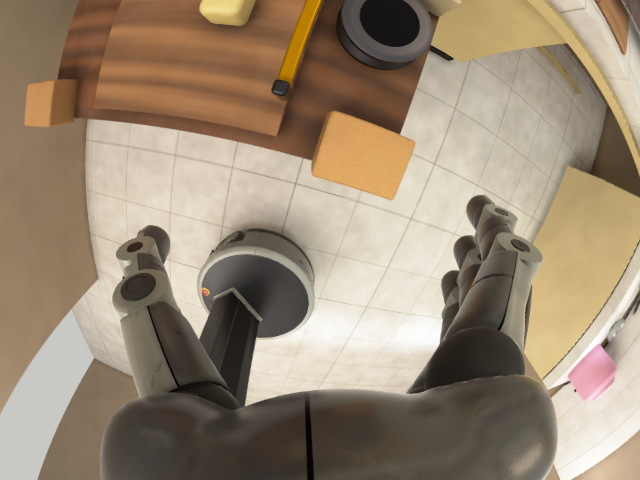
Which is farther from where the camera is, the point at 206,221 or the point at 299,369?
the point at 299,369

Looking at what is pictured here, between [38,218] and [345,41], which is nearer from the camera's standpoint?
[345,41]

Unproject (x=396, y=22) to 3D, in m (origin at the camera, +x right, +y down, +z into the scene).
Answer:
(0.086, -0.245, 0.197)

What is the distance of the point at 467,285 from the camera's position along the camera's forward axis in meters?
0.113

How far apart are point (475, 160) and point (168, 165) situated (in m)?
1.631

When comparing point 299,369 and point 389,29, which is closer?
point 389,29

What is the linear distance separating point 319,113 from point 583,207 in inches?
71.23

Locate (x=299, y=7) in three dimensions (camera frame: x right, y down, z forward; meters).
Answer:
(-0.024, -0.272, 0.203)

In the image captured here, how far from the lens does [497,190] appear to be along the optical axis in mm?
1225

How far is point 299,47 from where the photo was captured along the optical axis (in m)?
0.168

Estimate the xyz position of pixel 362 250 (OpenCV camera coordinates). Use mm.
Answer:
(234, 58, 1364)

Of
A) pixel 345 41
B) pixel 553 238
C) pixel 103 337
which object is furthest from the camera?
pixel 103 337

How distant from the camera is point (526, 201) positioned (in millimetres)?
1263

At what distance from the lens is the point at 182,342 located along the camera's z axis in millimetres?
70

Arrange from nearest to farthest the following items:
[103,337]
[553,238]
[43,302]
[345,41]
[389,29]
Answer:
[389,29] < [345,41] < [43,302] < [553,238] < [103,337]

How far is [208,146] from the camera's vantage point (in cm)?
106.2

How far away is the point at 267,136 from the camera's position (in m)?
0.294

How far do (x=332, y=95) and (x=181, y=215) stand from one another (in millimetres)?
1214

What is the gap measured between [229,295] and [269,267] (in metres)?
0.241

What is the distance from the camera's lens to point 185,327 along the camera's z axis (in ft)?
0.262

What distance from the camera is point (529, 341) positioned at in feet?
3.844

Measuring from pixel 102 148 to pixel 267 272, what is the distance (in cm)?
122.1

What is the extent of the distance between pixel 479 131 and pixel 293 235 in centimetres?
116.5
